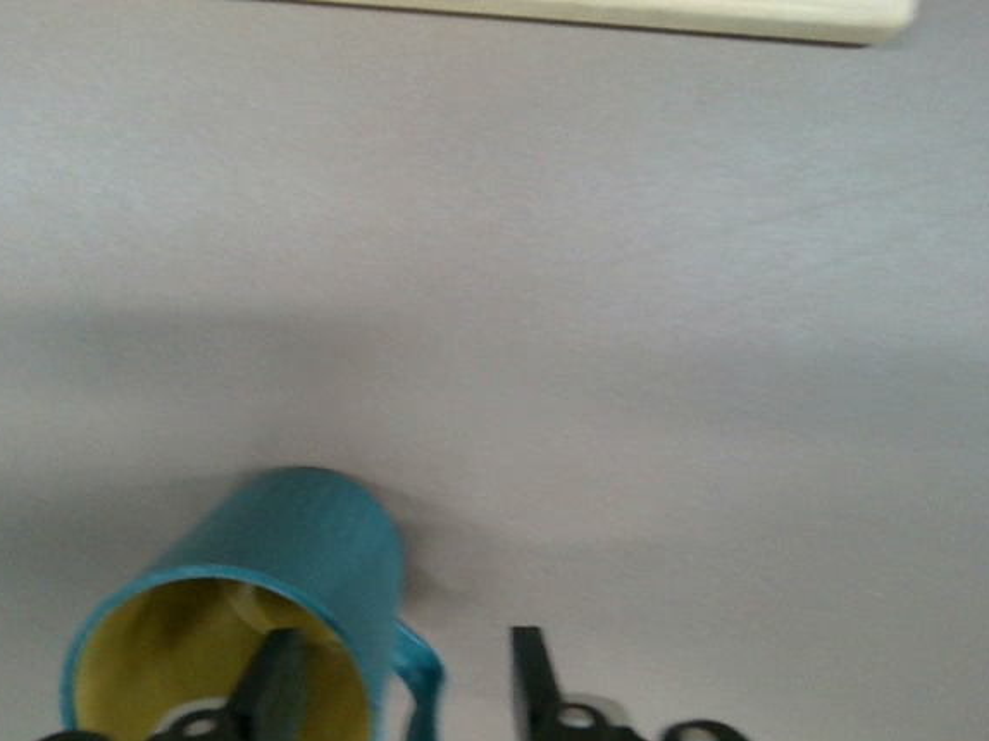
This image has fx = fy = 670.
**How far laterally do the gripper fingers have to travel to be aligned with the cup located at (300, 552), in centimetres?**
Close to 2.9 centimetres to the left.

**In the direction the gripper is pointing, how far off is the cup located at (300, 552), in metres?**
Roughly 0.017 metres ahead of the tips.

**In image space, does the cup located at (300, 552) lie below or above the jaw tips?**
In the 2D image, the cup located at (300, 552) is above the jaw tips.

